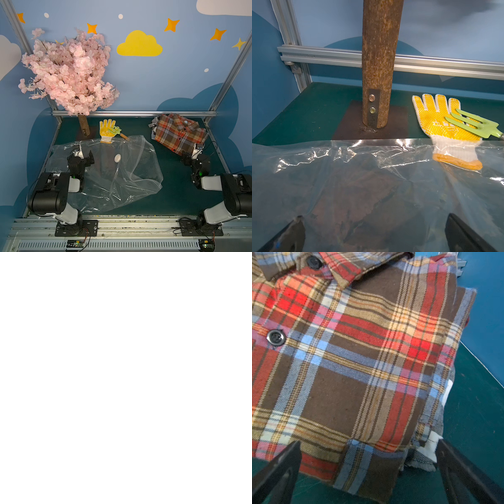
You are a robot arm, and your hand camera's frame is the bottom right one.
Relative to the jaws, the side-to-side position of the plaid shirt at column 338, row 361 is 2.5 cm left.
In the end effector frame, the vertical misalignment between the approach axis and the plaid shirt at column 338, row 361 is 4.1 cm up.
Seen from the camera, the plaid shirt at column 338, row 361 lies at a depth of 12.6 cm.
